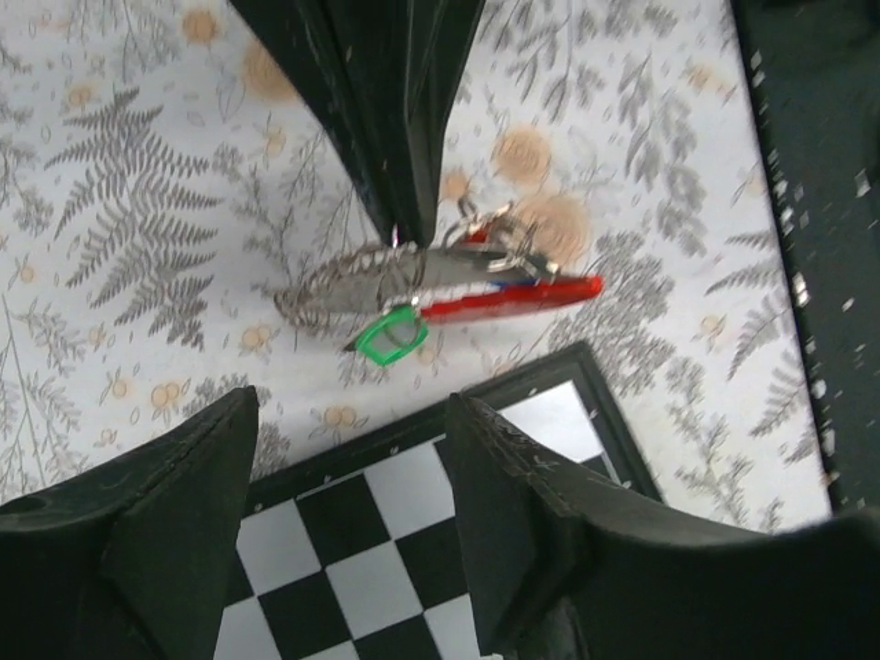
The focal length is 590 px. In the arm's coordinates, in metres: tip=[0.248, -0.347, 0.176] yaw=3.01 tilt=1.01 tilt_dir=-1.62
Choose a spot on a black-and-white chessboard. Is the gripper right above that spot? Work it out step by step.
Black-and-white chessboard: at (349, 590)
Where the gripper would land: (391, 413)
Gap right in the image ≈ -0.019 m
Gap up in the image ≈ -0.084 m
Image right, in the arm's axes = (cos(yaw), sin(yaw)) = (cos(3.01), sin(3.01)) = (-0.991, 0.131)
Image up, in the arm's axes = (-sin(yaw), cos(yaw)) = (-0.131, -0.991)
Move = gap right × image right + gap up × image up = -0.019 × (-0.991, 0.131) + (-0.084) × (-0.131, -0.991) = (0.030, 0.081) m
Target = tip + move = (0.248, -0.347) + (0.030, 0.081) = (0.278, -0.266) m
Length of the move = √(0.030² + 0.081²) = 0.086 m
Lined up (within 0.02 m)? 0.086 ≥ 0.02, so no
